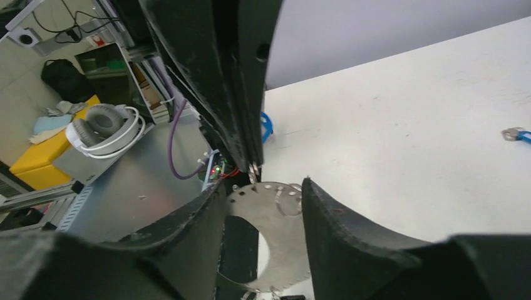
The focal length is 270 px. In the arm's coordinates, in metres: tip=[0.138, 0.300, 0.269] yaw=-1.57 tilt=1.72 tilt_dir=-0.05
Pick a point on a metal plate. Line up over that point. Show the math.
Metal plate: pixel (255, 199)
Spot straight below the gripper: (263, 184)
Gap right in the picture ≈ -0.014 m
Gap up in the picture ≈ 0.011 m (measured in the arm's xy plane; from this camera angle, the point appears below the landing spot)
Picture right, in the arm's axes = (cos(yaw), sin(yaw)) = (cos(-1.57), sin(-1.57)) = (0.001, -1.000)
Picture up, in the arm's axes = (-sin(yaw), cos(yaw)) = (1.000, 0.001)
Move = gap right * picture right + gap up * picture up = -0.014 * (0.001, -1.000) + 0.011 * (1.000, 0.001) = (0.011, 0.014) m
New position = tip + move = (0.138, 0.300) + (0.011, 0.014) = (0.149, 0.314) m
Length of the move = sqrt(0.011^2 + 0.014^2) = 0.018 m
Already lined up (within 0.02 m)? 0.018 < 0.02, so yes
